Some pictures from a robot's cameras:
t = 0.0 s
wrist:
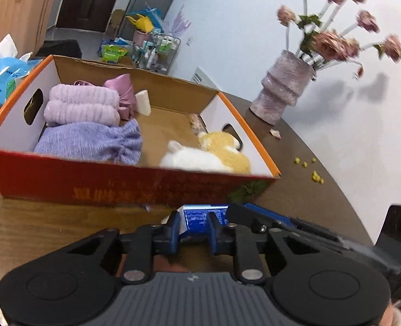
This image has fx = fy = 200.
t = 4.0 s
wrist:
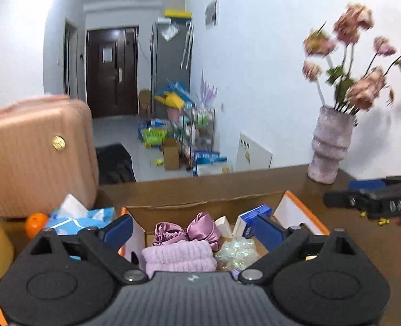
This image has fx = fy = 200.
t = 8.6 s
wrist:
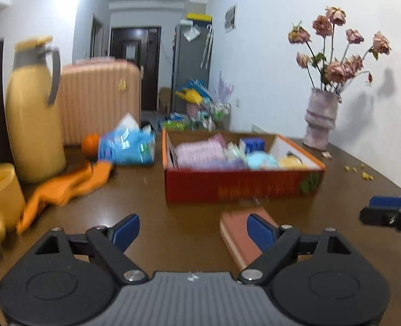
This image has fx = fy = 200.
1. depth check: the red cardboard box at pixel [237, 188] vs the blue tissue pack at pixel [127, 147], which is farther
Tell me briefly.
The blue tissue pack.
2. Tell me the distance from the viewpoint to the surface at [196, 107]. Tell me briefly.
263.1 cm.
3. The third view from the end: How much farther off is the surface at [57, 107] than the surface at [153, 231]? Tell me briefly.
9.6 cm behind.
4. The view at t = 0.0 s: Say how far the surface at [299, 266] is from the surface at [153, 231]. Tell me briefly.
Roughly 6.9 cm.
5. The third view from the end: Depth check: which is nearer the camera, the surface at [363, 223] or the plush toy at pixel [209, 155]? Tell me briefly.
The plush toy at pixel [209, 155] is in front.
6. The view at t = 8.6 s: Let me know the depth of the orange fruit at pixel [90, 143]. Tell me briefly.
That's 44.5 cm.
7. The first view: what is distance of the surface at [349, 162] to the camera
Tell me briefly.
About 55.0 cm.
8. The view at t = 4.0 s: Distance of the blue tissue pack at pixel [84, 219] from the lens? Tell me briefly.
I'd say 27.5 cm.
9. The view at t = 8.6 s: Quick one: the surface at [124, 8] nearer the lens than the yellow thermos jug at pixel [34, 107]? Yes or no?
No.
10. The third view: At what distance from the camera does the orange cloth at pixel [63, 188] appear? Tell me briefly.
Looks like 31.3 cm.
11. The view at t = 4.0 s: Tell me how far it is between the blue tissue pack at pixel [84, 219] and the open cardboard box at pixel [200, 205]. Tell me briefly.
roughly 20.0 cm
